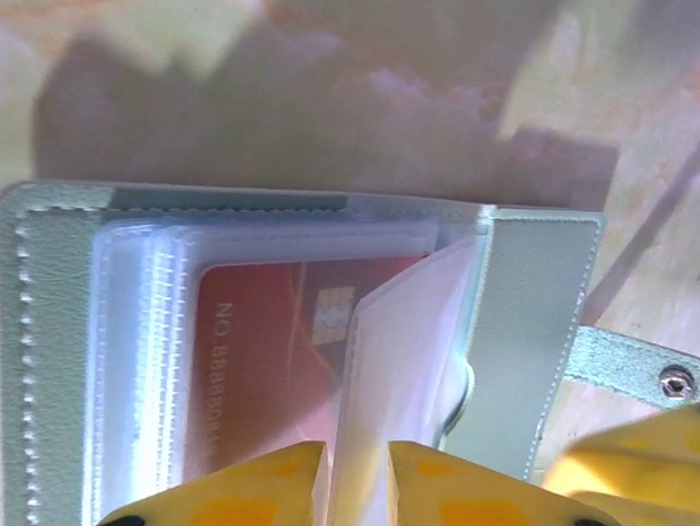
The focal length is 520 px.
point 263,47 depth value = 0.085 metres
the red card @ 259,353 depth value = 0.086 metres
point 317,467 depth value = 0.079 metres
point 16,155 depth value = 0.068 metres
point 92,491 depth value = 0.080 metres
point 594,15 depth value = 0.138 metres
